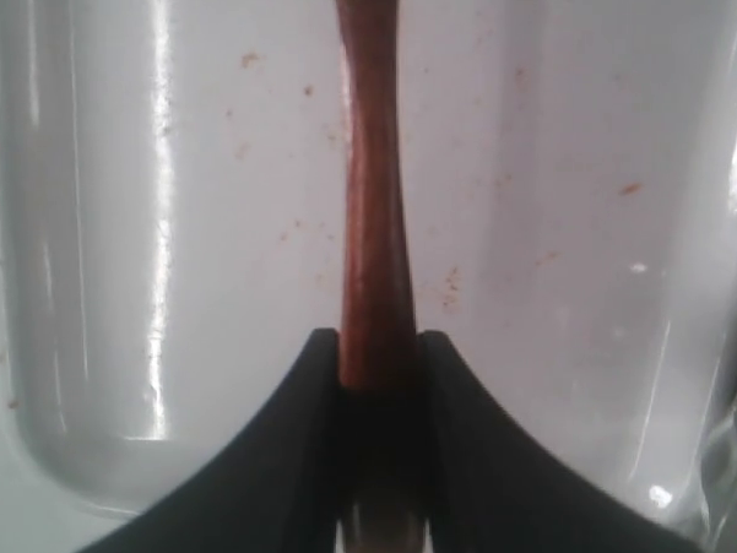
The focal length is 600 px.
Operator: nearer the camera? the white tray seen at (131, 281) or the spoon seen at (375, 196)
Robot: The spoon
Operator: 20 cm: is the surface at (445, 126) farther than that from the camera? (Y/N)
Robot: N
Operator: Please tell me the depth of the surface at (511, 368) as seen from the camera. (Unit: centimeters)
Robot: Roughly 16.9 cm
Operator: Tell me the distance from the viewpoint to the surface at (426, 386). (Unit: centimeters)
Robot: Roughly 9.7 cm
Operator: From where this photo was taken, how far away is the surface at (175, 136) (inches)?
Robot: Roughly 6.4 in
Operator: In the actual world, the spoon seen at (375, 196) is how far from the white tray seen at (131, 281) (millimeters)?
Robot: Roughly 104 mm
